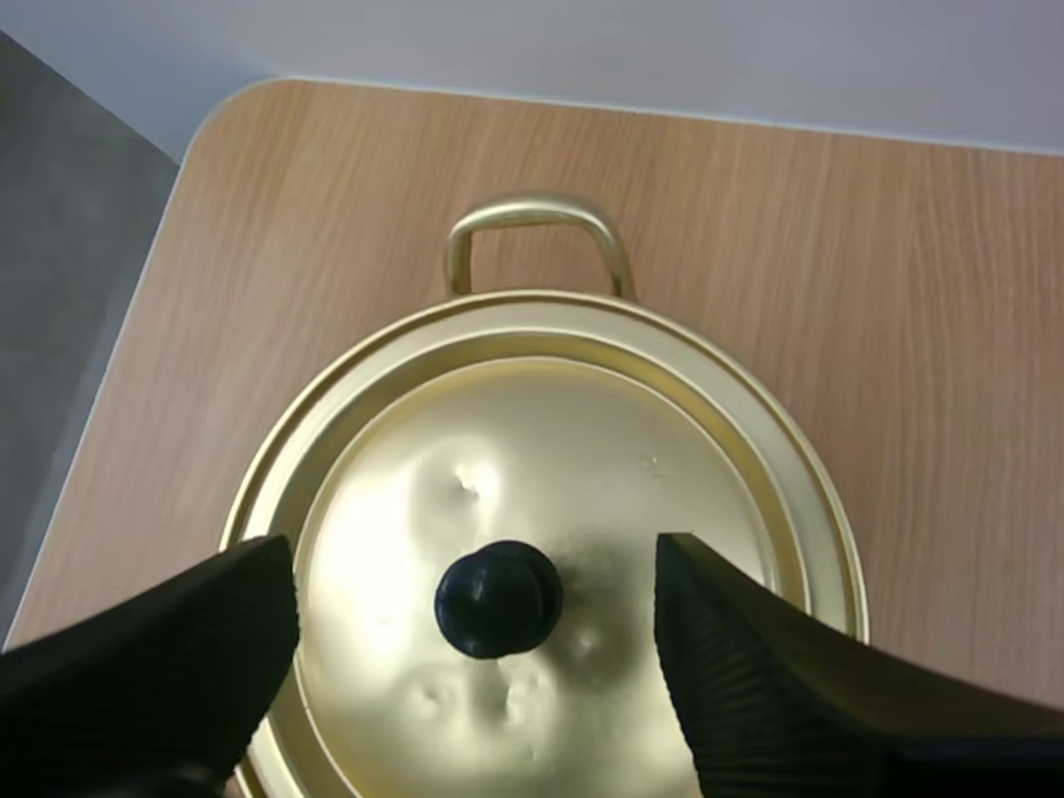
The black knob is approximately 3 cm in width.
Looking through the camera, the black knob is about 14 cm away.
